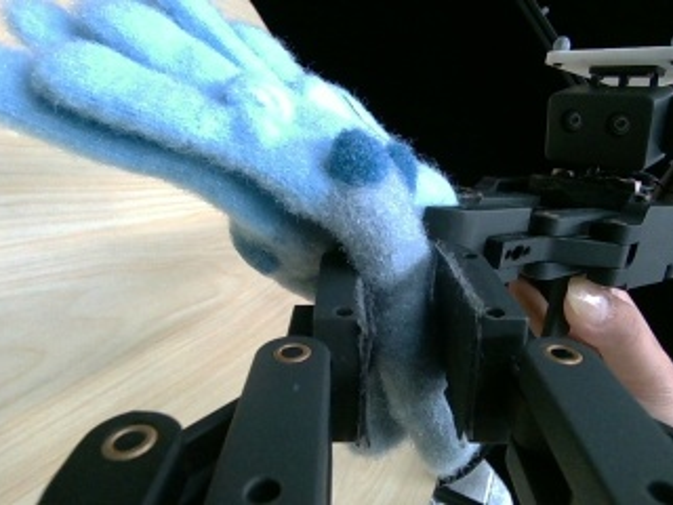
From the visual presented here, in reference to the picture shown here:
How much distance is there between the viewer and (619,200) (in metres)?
0.167

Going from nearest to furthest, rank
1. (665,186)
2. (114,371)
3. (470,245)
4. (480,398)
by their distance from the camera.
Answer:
(480,398) → (470,245) → (665,186) → (114,371)

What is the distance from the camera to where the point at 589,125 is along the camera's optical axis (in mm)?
178

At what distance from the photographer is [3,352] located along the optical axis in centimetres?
19.7

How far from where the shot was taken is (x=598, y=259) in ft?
0.454

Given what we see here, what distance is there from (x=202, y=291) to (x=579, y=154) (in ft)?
0.744

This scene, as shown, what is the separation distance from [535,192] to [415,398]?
0.135 metres

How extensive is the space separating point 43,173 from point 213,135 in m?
0.219

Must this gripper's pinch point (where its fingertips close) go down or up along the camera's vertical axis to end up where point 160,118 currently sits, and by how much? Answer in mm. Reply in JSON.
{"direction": "up", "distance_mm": 30}

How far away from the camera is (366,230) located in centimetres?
8.0

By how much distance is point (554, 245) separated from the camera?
0.136 m

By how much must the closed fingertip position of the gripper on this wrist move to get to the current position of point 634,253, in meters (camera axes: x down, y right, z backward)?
(-0.007, 0.086, -0.038)

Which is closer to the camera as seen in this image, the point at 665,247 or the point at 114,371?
the point at 665,247

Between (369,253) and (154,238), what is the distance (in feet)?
0.781

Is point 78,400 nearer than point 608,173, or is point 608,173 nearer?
point 608,173

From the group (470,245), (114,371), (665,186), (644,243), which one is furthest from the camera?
(114,371)

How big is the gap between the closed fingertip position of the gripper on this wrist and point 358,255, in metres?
0.034

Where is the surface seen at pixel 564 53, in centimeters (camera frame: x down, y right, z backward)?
(-8.5, 9.7, -18.8)

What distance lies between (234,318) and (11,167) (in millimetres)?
147

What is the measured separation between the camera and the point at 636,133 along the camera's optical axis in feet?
0.545

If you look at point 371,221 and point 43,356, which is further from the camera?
point 43,356

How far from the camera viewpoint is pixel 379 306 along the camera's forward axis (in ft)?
0.274

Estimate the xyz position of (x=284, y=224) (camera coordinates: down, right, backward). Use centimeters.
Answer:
(-0.6, -1.0, -9.2)

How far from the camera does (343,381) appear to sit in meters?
0.071

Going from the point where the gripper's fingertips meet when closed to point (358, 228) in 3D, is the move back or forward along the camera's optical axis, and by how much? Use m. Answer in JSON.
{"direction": "back", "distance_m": 0.032}

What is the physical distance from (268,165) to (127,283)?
0.678 ft

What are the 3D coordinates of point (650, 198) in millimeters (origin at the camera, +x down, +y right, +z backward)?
(-21, 125, -175)
